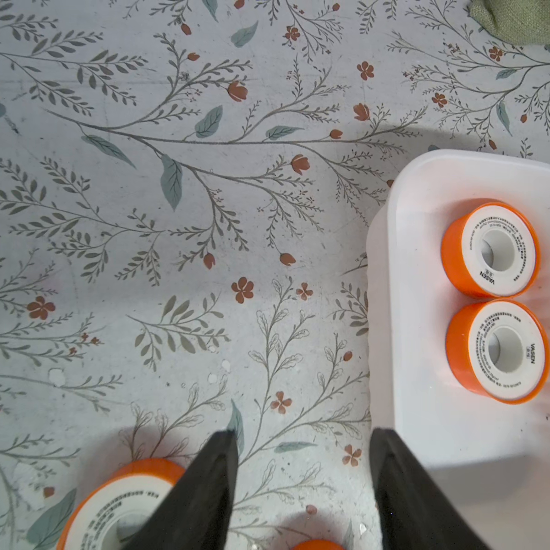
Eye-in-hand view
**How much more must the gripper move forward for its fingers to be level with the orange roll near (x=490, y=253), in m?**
Around 0.165 m.

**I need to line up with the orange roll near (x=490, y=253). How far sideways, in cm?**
14.3 cm to the right.

